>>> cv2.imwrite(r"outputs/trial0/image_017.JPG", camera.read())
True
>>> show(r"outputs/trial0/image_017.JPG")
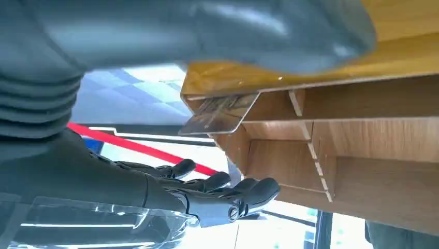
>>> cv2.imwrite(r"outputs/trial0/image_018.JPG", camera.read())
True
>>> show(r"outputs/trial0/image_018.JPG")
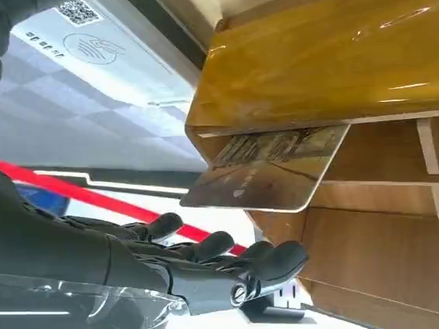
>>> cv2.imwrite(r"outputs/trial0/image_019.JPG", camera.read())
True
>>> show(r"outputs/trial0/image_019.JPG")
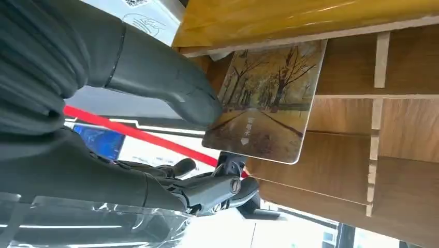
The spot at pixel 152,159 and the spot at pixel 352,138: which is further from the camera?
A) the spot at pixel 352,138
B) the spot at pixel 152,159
B
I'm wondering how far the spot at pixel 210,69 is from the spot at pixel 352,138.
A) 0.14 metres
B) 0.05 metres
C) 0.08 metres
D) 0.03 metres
A
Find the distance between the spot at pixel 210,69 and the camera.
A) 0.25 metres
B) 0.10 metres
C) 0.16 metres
C
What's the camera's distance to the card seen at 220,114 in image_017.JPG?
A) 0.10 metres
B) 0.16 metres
B
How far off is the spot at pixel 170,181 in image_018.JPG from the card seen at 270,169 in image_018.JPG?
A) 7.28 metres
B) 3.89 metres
B
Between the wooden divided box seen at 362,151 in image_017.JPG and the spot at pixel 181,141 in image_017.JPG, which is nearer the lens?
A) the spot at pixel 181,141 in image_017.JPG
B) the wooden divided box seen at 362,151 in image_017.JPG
B
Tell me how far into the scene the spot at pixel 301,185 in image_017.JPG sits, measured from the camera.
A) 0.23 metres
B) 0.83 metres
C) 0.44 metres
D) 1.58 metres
A
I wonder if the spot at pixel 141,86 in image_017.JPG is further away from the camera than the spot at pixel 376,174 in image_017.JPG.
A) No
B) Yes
B
